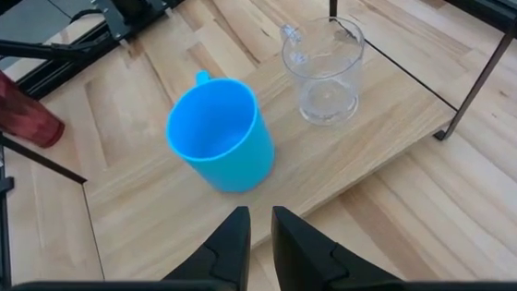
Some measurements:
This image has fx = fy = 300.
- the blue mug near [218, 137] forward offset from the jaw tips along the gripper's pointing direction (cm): 23.7
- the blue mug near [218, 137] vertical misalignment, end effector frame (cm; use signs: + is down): 3.3
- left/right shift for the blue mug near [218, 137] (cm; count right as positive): -3.3
